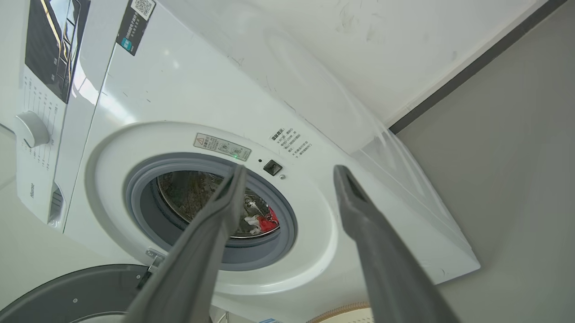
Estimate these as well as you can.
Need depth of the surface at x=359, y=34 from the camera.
0.718 metres
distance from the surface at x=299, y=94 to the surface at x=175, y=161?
0.220 metres
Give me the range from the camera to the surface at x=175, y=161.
0.349 metres
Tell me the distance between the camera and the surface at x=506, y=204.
0.471 metres
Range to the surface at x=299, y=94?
0.321 metres
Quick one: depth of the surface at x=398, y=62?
0.753 metres
